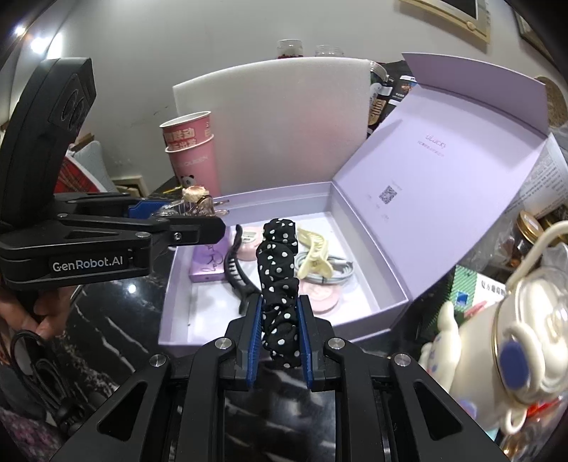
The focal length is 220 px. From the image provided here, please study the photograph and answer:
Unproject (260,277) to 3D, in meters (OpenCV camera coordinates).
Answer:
(-0.011, 0.020, 0.124)

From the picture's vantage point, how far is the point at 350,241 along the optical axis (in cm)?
28.6

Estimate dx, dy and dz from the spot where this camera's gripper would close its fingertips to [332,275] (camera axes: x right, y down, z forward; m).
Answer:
(0.053, -0.003, 0.090)

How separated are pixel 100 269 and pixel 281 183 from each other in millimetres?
327

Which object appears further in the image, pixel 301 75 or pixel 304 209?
pixel 304 209

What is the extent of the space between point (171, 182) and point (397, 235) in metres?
0.55

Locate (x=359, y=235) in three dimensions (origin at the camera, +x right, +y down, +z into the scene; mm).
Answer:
(97, -9, 257)

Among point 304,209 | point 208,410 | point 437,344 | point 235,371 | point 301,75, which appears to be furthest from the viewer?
point 304,209

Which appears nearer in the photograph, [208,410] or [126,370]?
[208,410]

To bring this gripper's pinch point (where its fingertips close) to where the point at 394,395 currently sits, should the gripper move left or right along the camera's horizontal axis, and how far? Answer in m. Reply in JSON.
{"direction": "right", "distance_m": 0.036}

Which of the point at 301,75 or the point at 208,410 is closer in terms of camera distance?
the point at 208,410

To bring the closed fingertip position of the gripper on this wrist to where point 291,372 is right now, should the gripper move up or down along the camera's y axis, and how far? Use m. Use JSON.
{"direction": "down", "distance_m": 0.087}

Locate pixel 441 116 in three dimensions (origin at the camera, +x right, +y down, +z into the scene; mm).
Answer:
(193, -152, 175)

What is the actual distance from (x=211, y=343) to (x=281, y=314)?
0.137 feet

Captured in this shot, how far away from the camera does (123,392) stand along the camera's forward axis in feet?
0.14

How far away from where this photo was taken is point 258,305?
0.11 metres

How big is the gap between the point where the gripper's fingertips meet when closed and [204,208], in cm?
8.5

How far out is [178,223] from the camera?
120mm

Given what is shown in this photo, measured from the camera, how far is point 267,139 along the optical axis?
1.046 feet

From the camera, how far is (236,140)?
337 millimetres

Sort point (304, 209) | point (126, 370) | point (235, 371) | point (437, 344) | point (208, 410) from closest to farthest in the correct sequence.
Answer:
1. point (208, 410)
2. point (235, 371)
3. point (437, 344)
4. point (126, 370)
5. point (304, 209)

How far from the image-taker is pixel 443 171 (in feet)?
0.54

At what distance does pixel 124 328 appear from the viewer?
219 mm

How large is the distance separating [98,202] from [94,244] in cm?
8.7

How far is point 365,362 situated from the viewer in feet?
0.21

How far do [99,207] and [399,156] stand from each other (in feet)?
1.00

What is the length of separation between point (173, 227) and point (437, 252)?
20.1 cm
